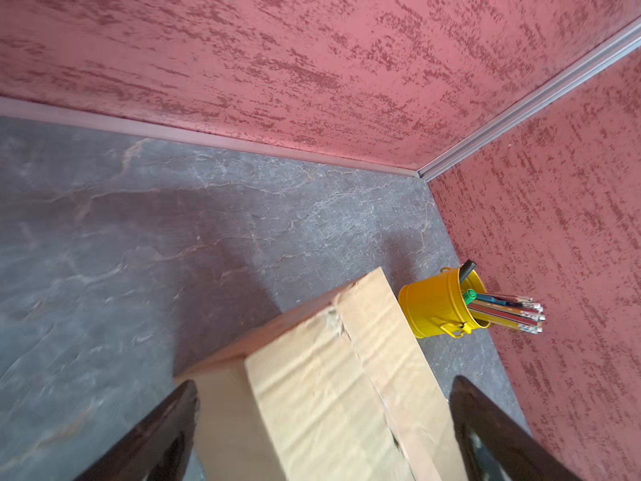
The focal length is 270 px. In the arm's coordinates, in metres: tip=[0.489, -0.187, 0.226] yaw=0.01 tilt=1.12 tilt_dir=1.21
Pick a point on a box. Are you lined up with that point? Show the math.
Box: at (323, 401)
Where the gripper would land if lowered vertically: (260, 399)
Error right in the picture ≈ 0.036 m
Error up in the picture ≈ -0.001 m
Picture right, in the arm's axes = (cos(yaw), sin(yaw)) = (cos(0.01), sin(0.01)) = (1.000, 0.010)
Picture up, in the arm's axes = (-sin(yaw), cos(yaw)) = (-0.010, 1.000)
Move = error right × picture right + error up × picture up = 0.036 × (1.000, 0.010) + (-0.001) × (-0.010, 1.000) = (0.036, -0.001) m
Target = tip + move = (0.489, -0.187) + (0.036, -0.001) = (0.525, -0.188) m
Distance to move = √(0.036² + (-0.001)²) = 0.036 m
Lined up (within 0.02 m)? 0.036 ≥ 0.02, so no
